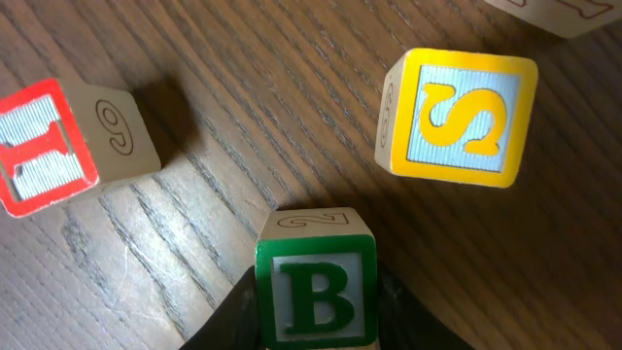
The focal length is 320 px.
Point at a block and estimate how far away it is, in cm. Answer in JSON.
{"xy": [457, 102], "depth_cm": 7.1}
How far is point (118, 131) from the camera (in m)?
0.10
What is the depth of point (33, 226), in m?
0.12
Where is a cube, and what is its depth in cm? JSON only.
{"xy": [76, 146], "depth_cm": 8.1}
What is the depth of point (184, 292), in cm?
11.6
